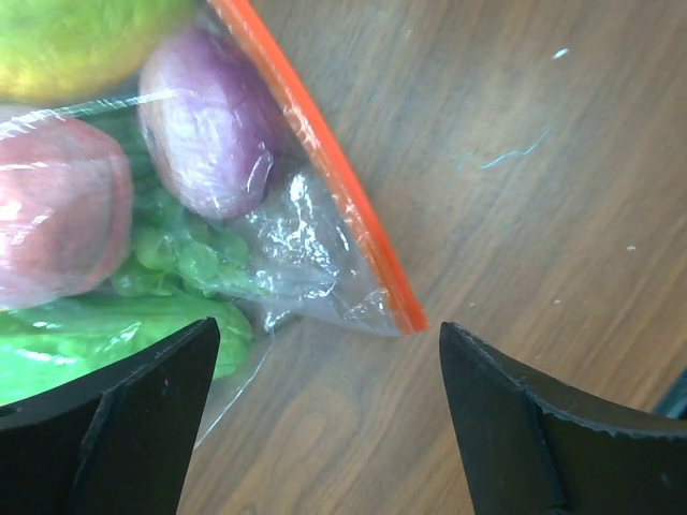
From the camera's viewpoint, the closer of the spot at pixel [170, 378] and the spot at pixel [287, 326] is the spot at pixel [170, 378].
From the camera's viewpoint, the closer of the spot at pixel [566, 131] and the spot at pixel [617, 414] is the spot at pixel [617, 414].
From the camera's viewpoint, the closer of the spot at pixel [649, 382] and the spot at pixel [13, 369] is the spot at pixel [13, 369].
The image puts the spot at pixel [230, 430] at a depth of ten inches.
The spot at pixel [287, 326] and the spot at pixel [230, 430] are three inches apart.
